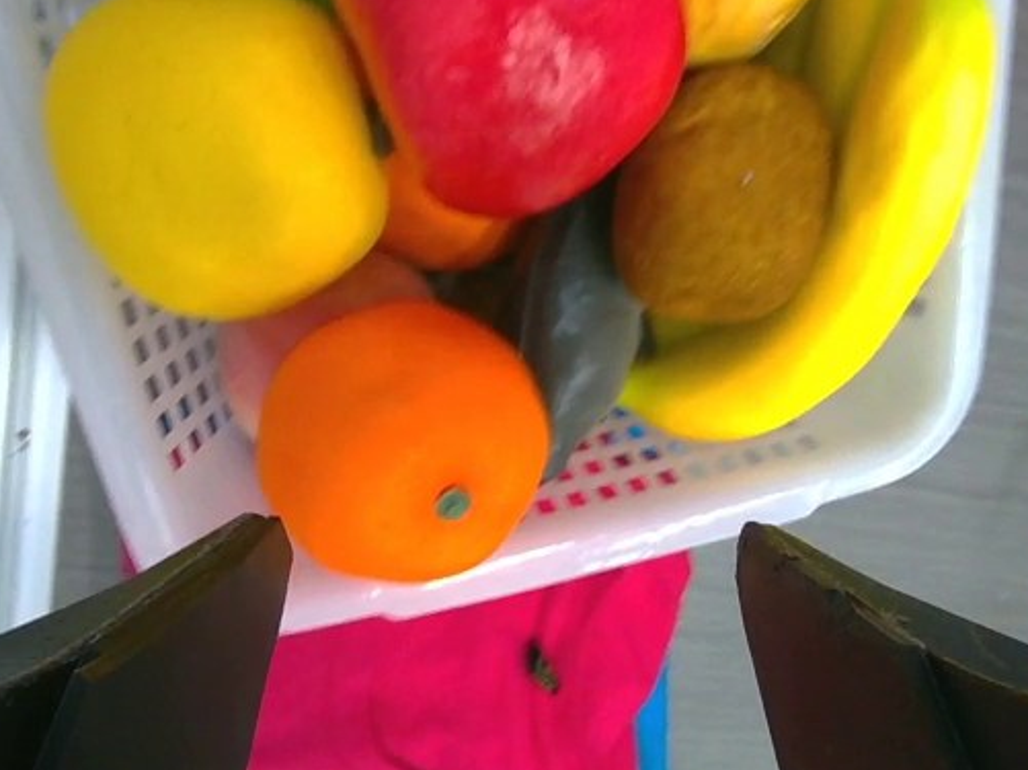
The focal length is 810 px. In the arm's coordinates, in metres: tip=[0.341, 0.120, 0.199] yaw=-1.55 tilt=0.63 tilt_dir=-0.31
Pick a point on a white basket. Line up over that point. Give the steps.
White basket: at (641, 493)
Going straight down, the gripper lands at: (466, 454)
Gap right in the image ~ 0.063 m
Gap up in the image ~ -0.031 m
Image right, in the arm's axes = (cos(yaw), sin(yaw)) = (cos(-1.55), sin(-1.55)) = (0.021, -1.000)
Image up, in the arm's axes = (-sin(yaw), cos(yaw)) = (1.000, 0.021)
Move = gap right * image right + gap up * image up = 0.063 * (0.021, -1.000) + (-0.031) * (1.000, 0.021) = (-0.030, -0.064) m
New position = tip + move = (0.341, 0.120) + (-0.030, -0.064) = (0.311, 0.056) m
Distance to move = sqrt((-0.030)**2 + (-0.064)**2) = 0.071 m
Lined up before moving (within 0.02 m)? 0.071 >= 0.02, so no
